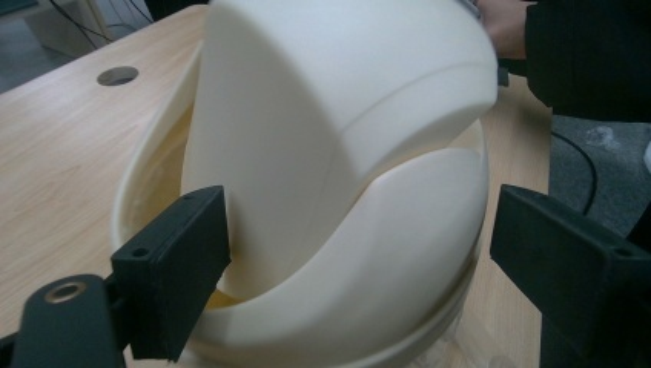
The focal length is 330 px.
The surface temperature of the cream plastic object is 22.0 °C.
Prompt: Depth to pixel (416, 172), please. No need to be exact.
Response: 3in

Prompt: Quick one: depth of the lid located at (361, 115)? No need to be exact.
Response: 3in

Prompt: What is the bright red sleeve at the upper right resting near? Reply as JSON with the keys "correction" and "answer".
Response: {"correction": "The sleeve at the upper right is black or very dark, not bright red.", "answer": "It is near the cream-coloured plastic object."}

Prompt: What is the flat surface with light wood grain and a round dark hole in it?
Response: A wooden table or desk top

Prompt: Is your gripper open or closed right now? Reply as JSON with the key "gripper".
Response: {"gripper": "open"}

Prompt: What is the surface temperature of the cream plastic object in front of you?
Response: Its surface temperature is 22.0 °C.

